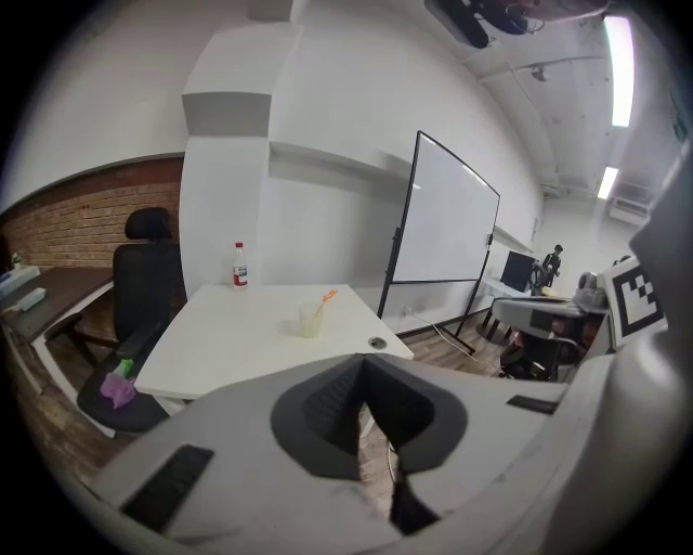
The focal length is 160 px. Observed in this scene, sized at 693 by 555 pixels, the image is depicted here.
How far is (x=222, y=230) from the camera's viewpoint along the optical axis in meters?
0.61

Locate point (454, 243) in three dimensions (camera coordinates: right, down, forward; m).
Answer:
(0.713, -0.220, 1.014)

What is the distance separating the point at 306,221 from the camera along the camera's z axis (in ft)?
2.97

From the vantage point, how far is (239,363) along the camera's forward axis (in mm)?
342

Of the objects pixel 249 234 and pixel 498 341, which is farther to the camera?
pixel 498 341

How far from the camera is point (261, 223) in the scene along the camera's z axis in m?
0.81

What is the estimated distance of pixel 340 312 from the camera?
0.66 m

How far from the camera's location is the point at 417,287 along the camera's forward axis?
55.22 inches

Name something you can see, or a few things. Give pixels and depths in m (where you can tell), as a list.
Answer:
- white table [227,336]: 0.413 m
- red-labelled bottle [238,267]: 0.621 m
- stand [448,222]: 0.931 m
- orange star stick [326,297]
- black office chair [146,292]
- clear cup [310,320]

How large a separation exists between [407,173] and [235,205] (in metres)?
0.96

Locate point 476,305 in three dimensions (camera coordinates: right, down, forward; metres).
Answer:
(1.891, 0.453, 2.088)

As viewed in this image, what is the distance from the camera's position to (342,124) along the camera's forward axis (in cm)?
65.6

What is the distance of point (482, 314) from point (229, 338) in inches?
127.52

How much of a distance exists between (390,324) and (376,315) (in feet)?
2.76

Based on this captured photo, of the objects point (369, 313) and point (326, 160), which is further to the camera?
point (326, 160)

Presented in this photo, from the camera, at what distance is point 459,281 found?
1196 mm

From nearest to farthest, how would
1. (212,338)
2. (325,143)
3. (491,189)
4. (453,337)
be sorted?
(212,338) < (325,143) < (491,189) < (453,337)

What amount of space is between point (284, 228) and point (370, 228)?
1.811 ft
